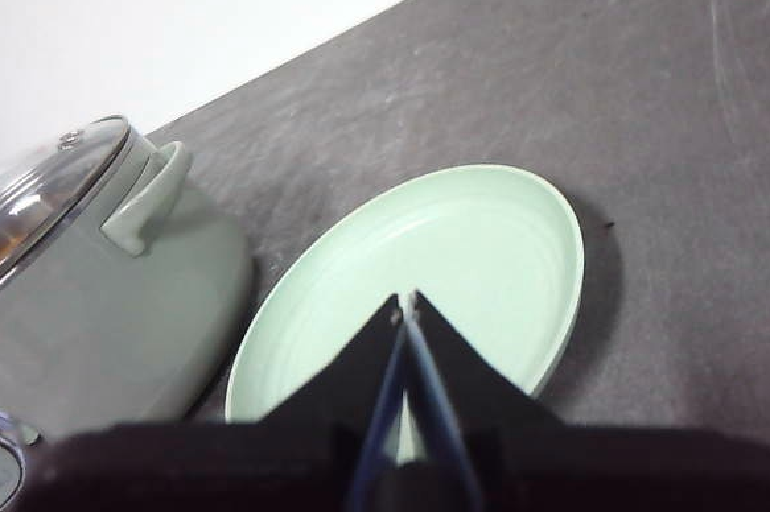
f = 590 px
<question>How close are the fingertips to the lid @ (19, 201), distance-wise (meters)? Digits only.</question>
<answer>0.41</answer>
<question>Robot, how far are your fingertips from the plate @ (482, 238) (meters)? Digits only.</question>
<answer>0.20</answer>
